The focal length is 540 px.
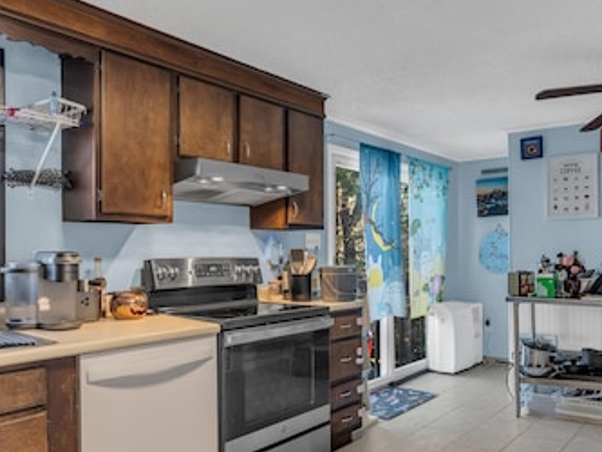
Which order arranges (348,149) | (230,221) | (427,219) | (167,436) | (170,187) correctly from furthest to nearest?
(427,219) > (348,149) > (230,221) > (170,187) > (167,436)

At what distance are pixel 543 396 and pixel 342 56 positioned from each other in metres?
2.85

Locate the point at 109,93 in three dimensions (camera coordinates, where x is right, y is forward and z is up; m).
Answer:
(-0.85, 2.65, 0.60)

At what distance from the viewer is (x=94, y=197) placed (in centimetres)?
261

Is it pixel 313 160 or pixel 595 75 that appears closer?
pixel 595 75

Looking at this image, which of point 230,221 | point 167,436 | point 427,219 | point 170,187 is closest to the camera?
point 167,436

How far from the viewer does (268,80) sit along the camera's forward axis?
11.0 ft

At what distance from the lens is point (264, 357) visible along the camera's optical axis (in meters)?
2.73

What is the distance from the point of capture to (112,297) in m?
2.78

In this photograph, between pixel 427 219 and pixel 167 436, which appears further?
pixel 427 219

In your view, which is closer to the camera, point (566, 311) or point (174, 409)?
point (174, 409)

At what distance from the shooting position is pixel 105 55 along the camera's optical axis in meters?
2.64

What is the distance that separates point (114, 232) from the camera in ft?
9.71

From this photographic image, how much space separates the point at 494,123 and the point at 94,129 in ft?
10.00

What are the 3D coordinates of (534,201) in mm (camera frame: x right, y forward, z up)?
(1996, 4379, 210)

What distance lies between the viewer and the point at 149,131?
9.18 feet

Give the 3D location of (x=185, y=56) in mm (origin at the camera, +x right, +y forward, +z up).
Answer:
(-566, 2924, 856)

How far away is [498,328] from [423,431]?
2.39 m

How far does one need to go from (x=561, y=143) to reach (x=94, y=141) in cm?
349

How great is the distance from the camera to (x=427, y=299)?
541cm

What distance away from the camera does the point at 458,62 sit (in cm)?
297

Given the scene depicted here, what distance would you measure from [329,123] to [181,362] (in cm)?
245

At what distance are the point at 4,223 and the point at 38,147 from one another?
1.27ft
